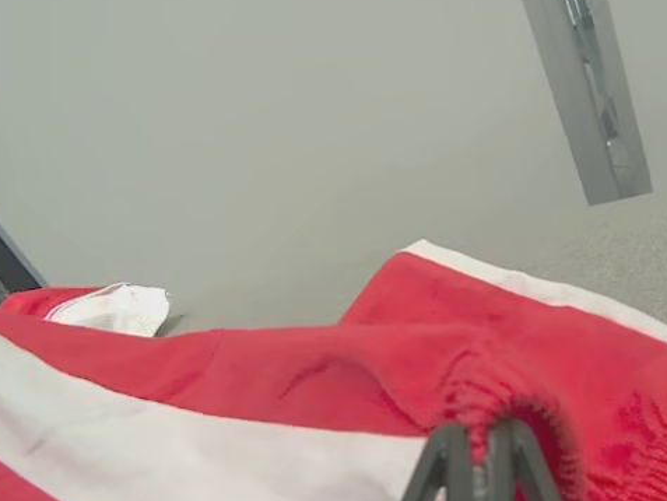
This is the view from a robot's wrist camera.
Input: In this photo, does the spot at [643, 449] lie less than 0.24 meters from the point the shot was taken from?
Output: Yes
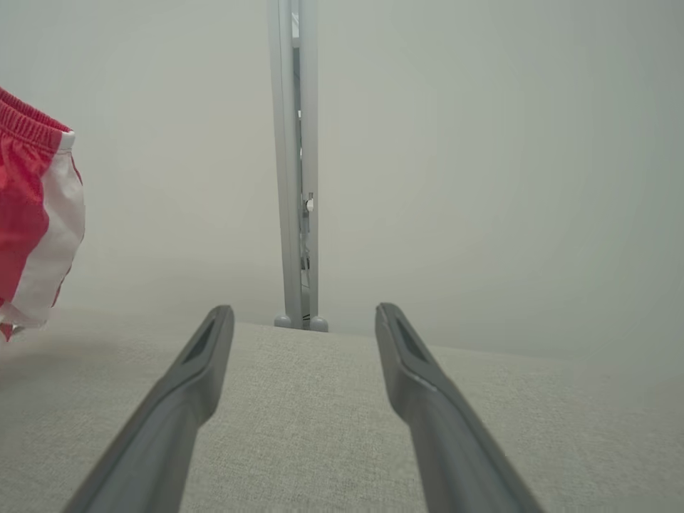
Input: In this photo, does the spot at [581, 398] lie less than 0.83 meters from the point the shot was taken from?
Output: Yes
